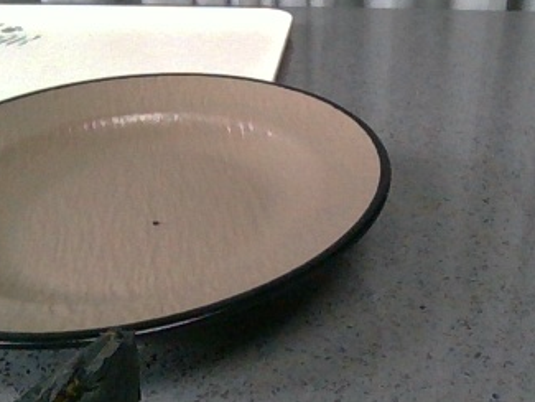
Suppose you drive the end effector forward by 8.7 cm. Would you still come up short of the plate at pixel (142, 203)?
yes
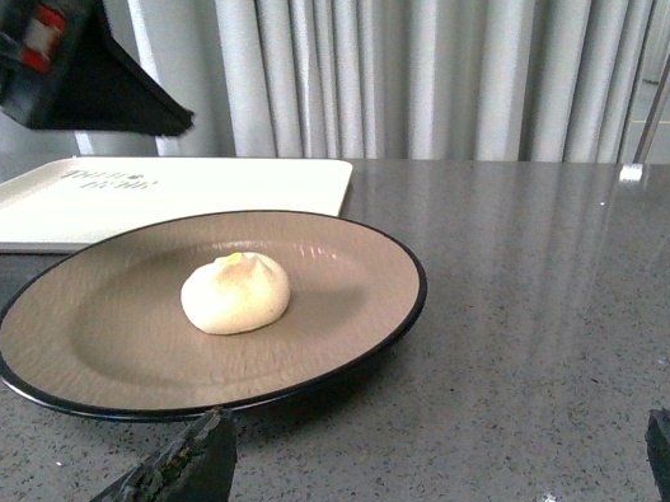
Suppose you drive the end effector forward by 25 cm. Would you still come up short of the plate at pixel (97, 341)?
no
